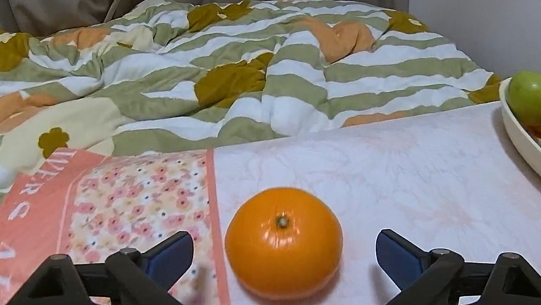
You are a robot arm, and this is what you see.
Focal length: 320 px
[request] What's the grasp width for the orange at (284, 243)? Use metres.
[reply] Roughly 0.057 m.
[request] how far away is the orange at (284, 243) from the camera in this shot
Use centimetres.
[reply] Roughly 13.9 cm.
